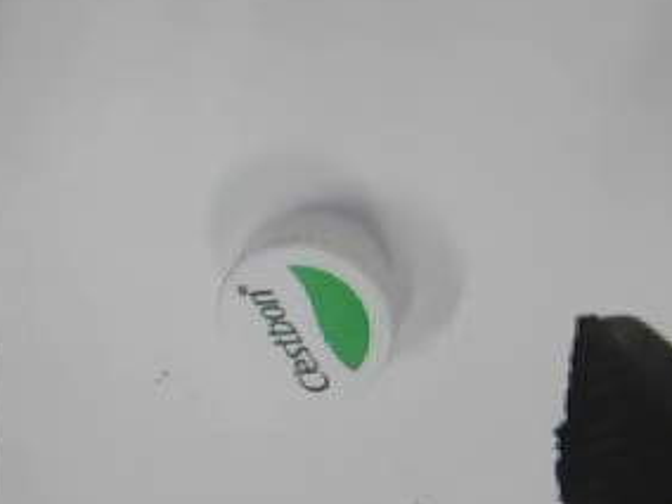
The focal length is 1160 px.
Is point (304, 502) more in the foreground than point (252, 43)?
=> Nope
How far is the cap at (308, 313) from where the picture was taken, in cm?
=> Around 21.1 centimeters
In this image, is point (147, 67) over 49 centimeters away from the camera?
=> Nope
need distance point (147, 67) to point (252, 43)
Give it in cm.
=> Around 2.0 centimeters
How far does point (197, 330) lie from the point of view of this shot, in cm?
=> Around 22.1 centimeters
